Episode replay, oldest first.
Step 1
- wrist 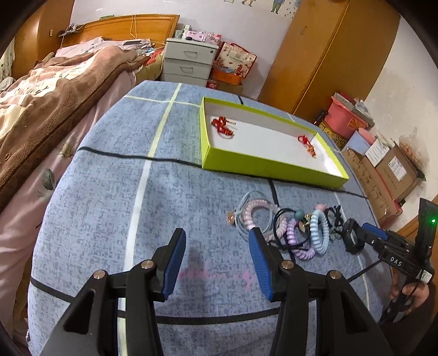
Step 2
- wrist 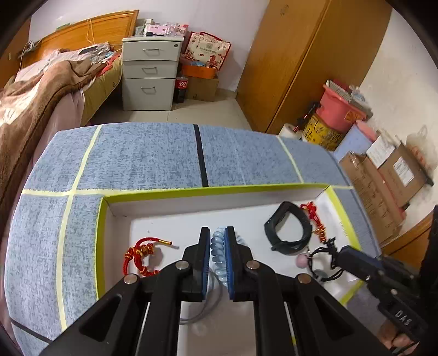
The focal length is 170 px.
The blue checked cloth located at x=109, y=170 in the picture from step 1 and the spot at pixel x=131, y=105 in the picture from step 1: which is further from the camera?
The spot at pixel x=131, y=105 in the picture from step 1.
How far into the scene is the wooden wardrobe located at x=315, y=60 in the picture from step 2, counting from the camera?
596 mm.
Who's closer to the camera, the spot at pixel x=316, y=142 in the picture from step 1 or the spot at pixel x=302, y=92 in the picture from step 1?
The spot at pixel x=316, y=142 in the picture from step 1.
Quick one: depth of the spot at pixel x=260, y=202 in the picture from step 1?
185 mm.
